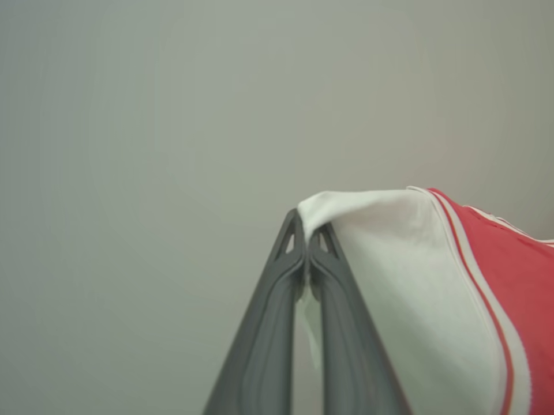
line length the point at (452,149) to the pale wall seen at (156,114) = 0.352 m
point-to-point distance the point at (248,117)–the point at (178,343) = 0.269 m
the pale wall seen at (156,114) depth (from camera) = 0.316 m
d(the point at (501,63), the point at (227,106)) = 0.335 m
